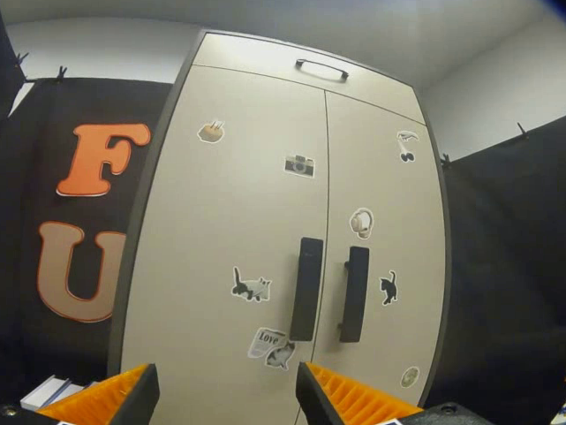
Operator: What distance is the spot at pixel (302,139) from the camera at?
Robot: Approx. 43.9 cm
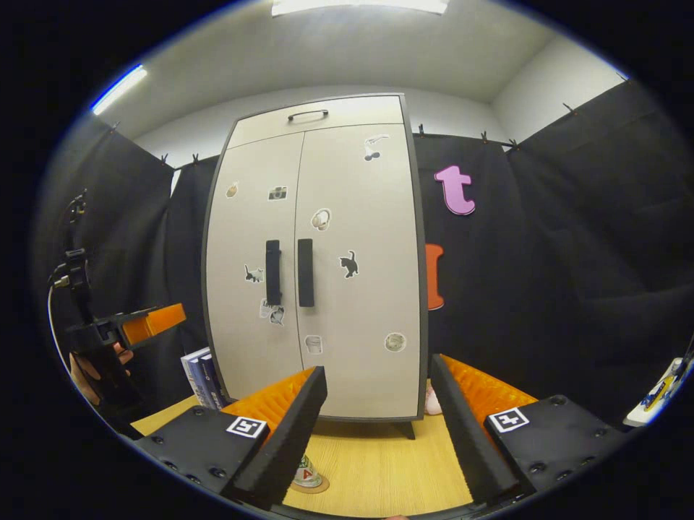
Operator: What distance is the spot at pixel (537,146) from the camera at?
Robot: Approx. 74.8 cm
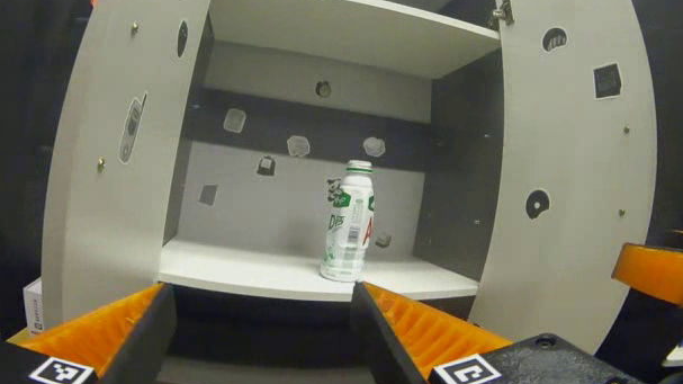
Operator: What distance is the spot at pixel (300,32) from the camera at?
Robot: Approx. 56.2 cm
